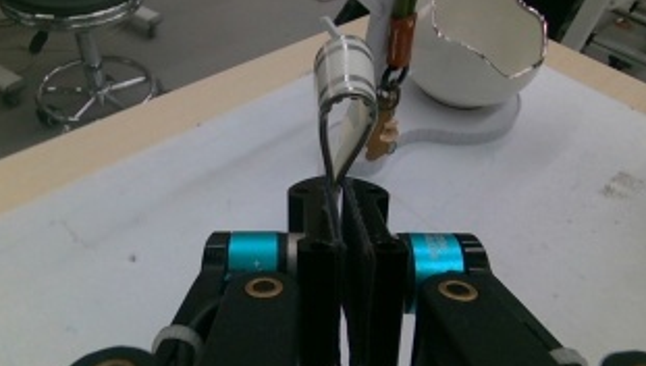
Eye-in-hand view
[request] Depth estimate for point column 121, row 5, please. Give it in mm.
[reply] approximately 975 mm
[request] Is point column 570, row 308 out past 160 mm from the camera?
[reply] yes
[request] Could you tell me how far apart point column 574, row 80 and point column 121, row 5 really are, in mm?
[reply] approximately 895 mm
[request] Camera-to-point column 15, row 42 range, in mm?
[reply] approximately 1547 mm
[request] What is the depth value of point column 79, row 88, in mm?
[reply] approximately 1243 mm
